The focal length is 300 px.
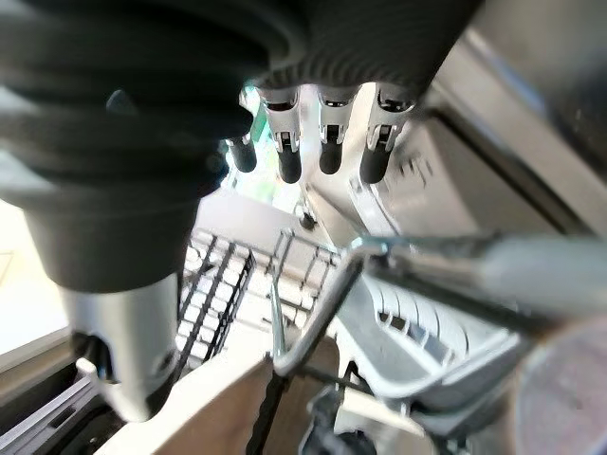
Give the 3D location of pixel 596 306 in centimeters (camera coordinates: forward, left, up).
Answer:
(9.1, -9.4, -2.0)

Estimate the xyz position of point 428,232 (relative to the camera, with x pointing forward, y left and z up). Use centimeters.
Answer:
(18.0, -8.3, 0.6)

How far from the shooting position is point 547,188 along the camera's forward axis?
11.4 cm

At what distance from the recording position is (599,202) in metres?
0.100

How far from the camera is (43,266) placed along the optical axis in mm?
61

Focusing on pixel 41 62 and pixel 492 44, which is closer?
pixel 41 62

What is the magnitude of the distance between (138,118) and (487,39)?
0.121 metres

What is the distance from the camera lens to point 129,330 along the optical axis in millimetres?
69

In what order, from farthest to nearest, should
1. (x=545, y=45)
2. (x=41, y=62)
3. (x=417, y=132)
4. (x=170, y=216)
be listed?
(x=417, y=132) → (x=545, y=45) → (x=170, y=216) → (x=41, y=62)

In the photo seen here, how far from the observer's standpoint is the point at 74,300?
64 millimetres

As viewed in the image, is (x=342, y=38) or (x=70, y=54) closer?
(x=70, y=54)

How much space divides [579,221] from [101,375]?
162 millimetres

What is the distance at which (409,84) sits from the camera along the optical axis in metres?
0.081

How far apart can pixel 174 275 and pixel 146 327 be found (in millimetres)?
14

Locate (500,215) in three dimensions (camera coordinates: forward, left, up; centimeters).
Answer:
(13.5, -9.5, 1.2)

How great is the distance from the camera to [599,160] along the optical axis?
94 mm

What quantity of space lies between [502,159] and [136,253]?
0.138m

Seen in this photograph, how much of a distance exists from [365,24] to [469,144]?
0.097 m

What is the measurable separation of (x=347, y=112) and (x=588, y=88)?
7.9 cm

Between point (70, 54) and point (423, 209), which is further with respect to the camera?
point (423, 209)

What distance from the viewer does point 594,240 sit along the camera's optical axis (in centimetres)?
10.7

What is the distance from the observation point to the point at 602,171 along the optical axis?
3.73 inches

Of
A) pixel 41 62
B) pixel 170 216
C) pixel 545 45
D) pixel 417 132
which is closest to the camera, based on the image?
pixel 41 62
